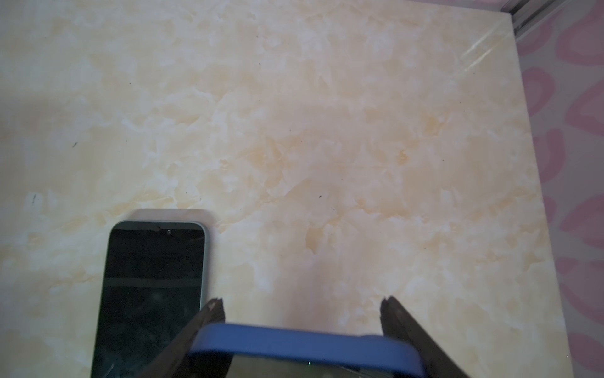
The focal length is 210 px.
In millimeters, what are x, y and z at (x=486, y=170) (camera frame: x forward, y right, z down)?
(215, 190, -18)

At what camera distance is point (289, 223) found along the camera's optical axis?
7.23 inches

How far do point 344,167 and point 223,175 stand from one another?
10.9cm

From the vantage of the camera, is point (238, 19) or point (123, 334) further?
point (238, 19)

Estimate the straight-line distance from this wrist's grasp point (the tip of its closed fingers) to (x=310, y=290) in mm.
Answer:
88

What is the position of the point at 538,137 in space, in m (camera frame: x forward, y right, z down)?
(0.268, 0.303, -0.063)

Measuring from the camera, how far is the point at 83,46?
0.19 metres

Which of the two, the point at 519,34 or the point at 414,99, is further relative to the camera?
the point at 519,34

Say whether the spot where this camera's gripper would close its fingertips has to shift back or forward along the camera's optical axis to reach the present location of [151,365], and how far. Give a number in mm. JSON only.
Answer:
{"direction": "back", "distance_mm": 31}

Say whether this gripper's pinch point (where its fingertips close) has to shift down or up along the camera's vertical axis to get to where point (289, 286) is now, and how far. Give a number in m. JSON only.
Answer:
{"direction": "down", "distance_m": 0.025}

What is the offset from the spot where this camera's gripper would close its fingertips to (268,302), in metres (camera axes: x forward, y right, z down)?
(0.078, -0.025, 0.035)

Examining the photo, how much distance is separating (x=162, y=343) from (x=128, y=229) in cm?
8.2

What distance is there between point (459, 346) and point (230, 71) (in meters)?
0.31

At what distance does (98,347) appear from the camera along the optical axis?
5.83 inches

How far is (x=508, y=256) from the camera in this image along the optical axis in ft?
0.67

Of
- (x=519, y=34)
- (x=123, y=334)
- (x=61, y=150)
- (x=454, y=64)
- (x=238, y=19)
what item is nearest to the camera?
(x=123, y=334)

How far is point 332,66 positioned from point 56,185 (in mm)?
256

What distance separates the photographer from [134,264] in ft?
0.52

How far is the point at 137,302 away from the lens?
0.15 m

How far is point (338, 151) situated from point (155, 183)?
6.32 inches

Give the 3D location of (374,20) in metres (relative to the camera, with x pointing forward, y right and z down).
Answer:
(0.227, 0.080, -0.170)

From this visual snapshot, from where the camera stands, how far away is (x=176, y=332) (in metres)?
0.15

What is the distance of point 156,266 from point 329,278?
0.14m

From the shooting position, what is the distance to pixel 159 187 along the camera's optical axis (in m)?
0.18

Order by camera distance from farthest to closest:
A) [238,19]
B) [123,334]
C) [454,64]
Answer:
[454,64]
[238,19]
[123,334]

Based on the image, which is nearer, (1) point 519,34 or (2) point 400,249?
(2) point 400,249

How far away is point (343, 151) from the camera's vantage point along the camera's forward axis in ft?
0.66
